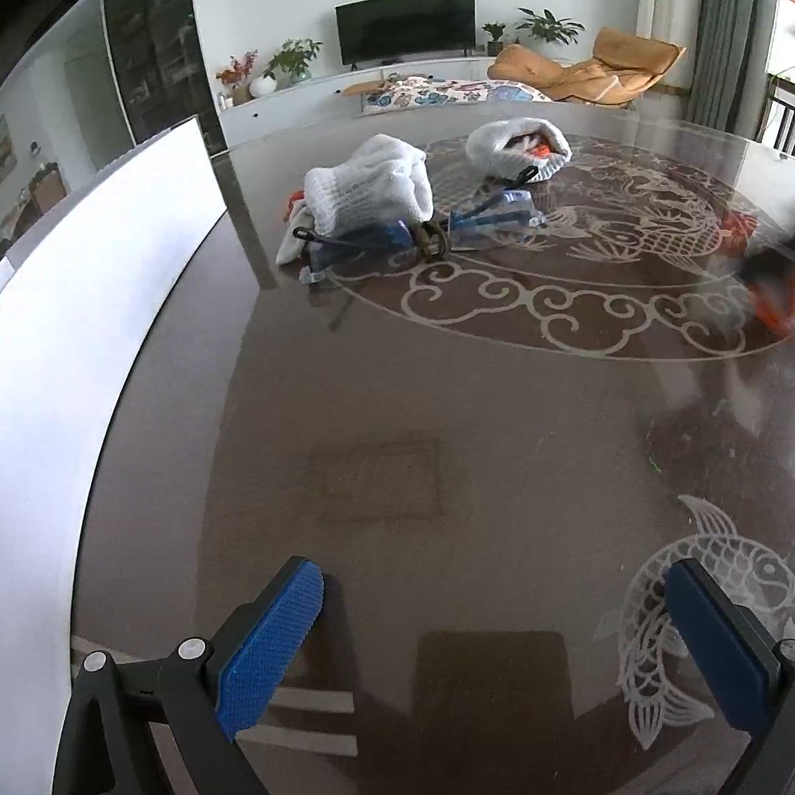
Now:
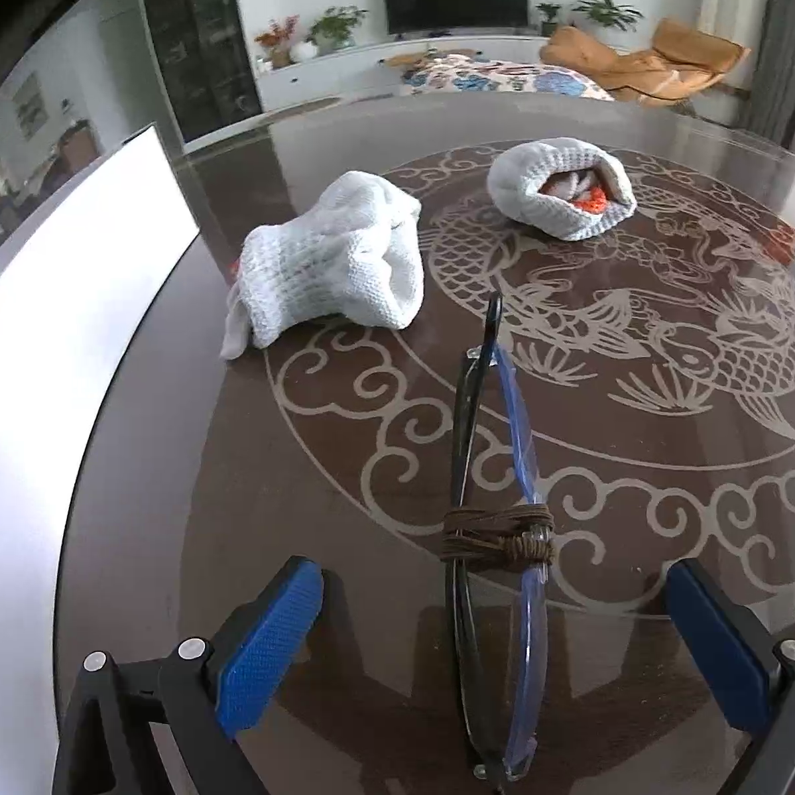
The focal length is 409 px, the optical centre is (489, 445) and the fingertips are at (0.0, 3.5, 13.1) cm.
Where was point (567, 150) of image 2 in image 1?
[519, 121]
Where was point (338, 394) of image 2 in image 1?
[376, 267]
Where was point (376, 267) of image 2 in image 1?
[407, 181]
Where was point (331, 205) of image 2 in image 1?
[368, 152]
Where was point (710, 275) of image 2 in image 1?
[634, 198]
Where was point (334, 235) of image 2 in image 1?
[375, 166]
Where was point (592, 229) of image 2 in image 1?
[542, 172]
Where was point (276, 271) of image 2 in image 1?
[332, 190]
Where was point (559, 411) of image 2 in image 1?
[533, 261]
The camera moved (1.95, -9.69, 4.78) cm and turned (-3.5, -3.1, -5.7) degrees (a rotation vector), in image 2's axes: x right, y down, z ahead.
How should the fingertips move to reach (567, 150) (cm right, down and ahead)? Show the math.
Same point in image 1: (519, 121)
Lens distortion: too large to triangulate
Estimated depth ≈ 16.5 cm
Right of the camera ≈ 3.9 cm
Down from the camera ≈ -15.0 cm
From the fingertips = (right, down, depth) − fingertips = (3.9, -15.0, 16.5) − (0.0, 3.5, 13.1) = (3.9, -18.5, 3.4) cm
Between the fingers? no
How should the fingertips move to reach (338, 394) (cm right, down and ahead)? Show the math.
Same point in image 1: (376, 267)
Lens distortion: too large to triangulate
Estimated depth ≈ 15.5 cm
Right of the camera ≈ -6.1 cm
Down from the camera ≈ -2.1 cm
From the fingertips = (right, down, depth) − fingertips = (-6.1, -2.1, 15.5) − (0.0, 3.5, 13.1) = (-6.1, -5.6, 2.4) cm
Between the fingers? no
